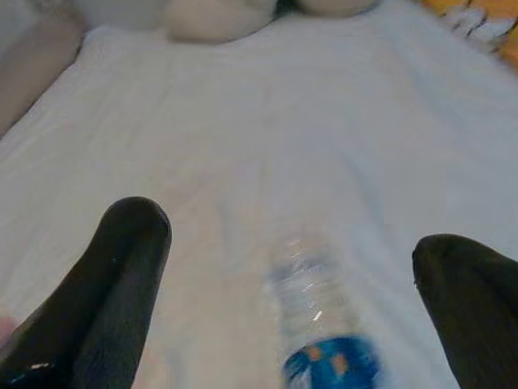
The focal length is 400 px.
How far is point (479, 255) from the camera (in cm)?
8.5
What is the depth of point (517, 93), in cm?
50.7
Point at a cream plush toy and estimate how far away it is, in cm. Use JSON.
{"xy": [215, 8], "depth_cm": 83.7}
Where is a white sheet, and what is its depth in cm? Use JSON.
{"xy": [368, 127], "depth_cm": 50.4}
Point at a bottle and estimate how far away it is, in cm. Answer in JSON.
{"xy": [333, 373], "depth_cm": 23.6}
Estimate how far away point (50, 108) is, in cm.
72.0
